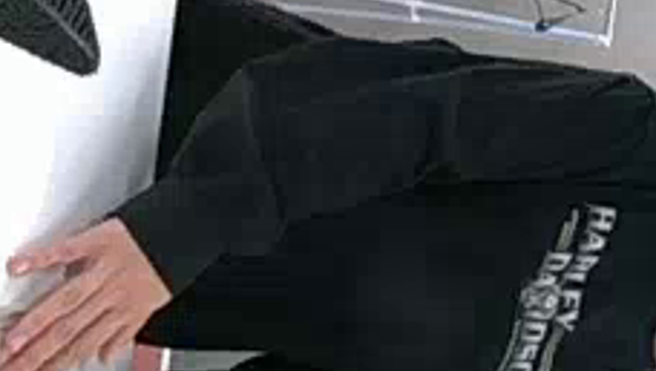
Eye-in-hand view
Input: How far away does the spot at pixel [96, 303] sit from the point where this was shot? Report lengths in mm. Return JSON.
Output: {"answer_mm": 447}
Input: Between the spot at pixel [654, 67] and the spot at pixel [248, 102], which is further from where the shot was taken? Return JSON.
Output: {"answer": "spot at pixel [654, 67]"}
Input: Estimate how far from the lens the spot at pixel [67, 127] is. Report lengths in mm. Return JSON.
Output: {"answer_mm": 465}
